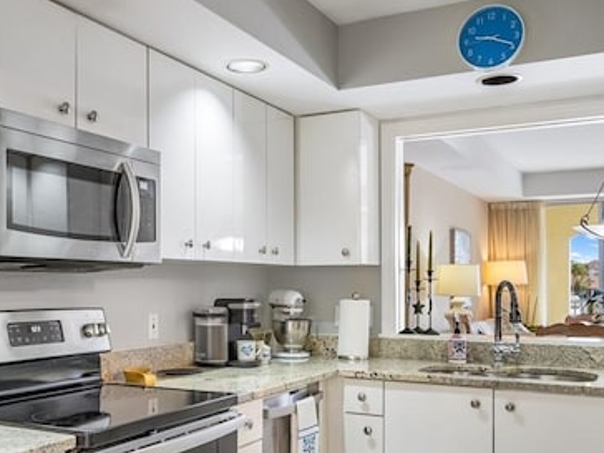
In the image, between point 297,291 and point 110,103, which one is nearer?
point 110,103

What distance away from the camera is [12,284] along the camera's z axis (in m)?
2.31

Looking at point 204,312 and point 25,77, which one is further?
point 204,312

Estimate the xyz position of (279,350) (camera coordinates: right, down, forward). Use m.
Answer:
(-0.11, 0.63, 3.64)

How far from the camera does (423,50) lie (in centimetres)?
302

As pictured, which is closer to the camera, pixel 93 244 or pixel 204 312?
pixel 93 244

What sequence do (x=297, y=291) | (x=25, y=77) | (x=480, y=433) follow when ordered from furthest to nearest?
(x=297, y=291)
(x=480, y=433)
(x=25, y=77)

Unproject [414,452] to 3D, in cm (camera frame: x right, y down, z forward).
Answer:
(45, 92, 297)

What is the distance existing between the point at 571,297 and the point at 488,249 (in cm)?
104

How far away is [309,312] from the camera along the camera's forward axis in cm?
382

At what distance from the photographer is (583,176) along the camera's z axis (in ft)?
26.0

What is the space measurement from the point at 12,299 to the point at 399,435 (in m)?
1.64

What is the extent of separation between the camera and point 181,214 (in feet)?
8.89

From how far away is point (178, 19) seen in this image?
2313mm

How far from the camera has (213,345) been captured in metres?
3.13

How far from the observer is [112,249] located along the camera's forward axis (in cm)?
222

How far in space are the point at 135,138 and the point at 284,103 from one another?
109 centimetres

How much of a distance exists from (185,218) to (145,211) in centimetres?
34

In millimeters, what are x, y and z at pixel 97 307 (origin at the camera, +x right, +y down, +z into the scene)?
(-760, 301, 2630)

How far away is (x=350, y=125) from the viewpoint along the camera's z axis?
352cm

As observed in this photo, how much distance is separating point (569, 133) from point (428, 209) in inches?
50.5

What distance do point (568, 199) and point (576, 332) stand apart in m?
3.63

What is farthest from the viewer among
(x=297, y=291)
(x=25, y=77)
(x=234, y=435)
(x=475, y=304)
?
(x=475, y=304)
